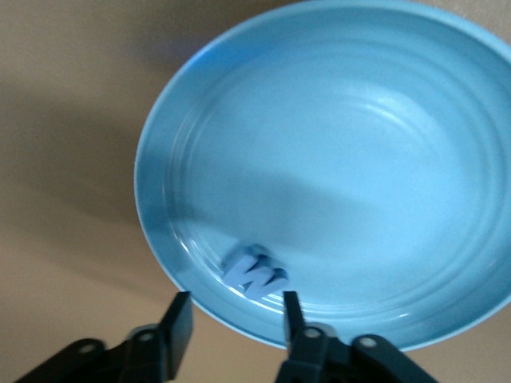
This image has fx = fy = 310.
The sideways correction needed to align the end effector with the blue plate at pixel (334,136) is 4.7 centimetres to the right.
As shown by the wrist cam, the gripper reaches the blue plate at pixel (334,136) in aim by moving up.
